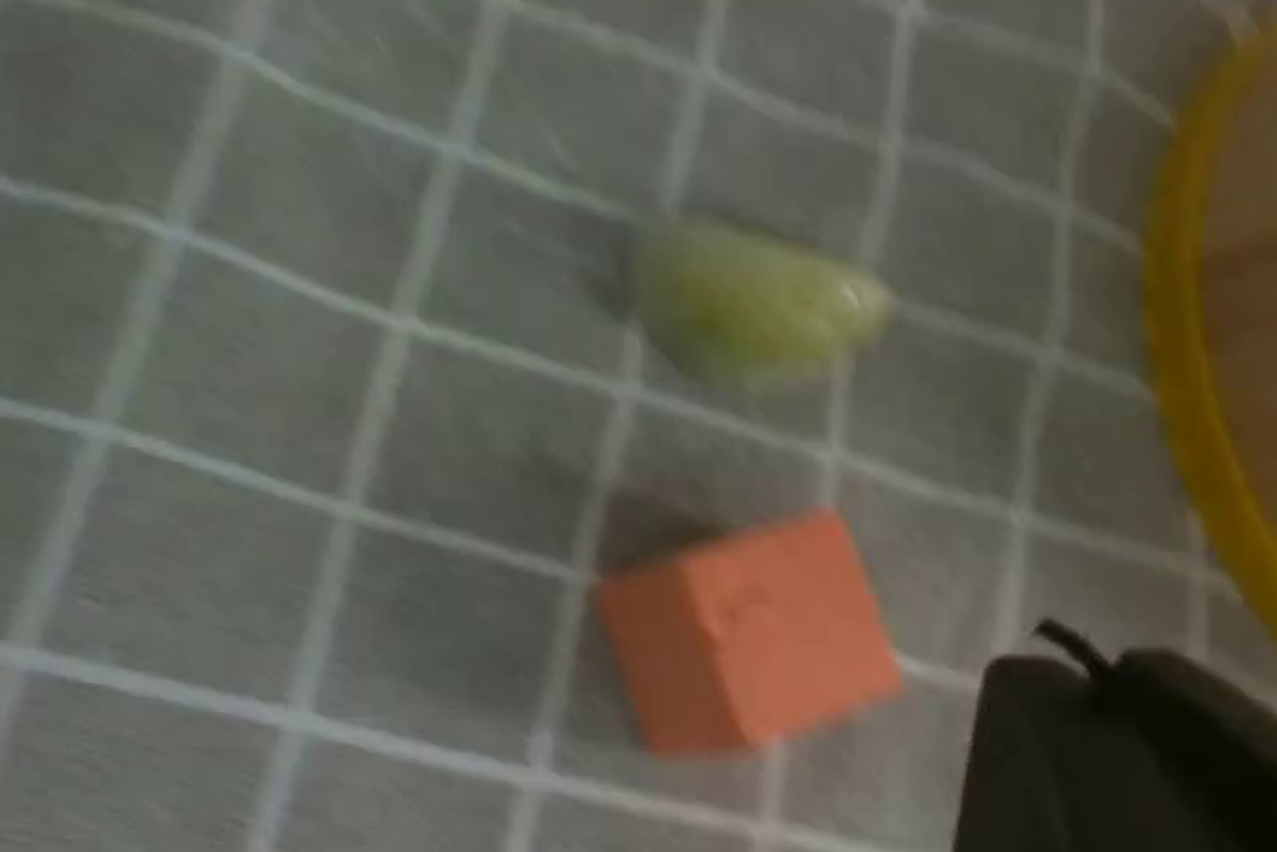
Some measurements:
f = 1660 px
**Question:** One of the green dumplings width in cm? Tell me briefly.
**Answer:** Close to 3.3 cm.

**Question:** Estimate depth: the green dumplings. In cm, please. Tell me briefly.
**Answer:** Roughly 33.2 cm from the viewpoint.

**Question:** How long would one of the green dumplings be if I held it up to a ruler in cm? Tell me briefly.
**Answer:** Looks like 5.2 cm.

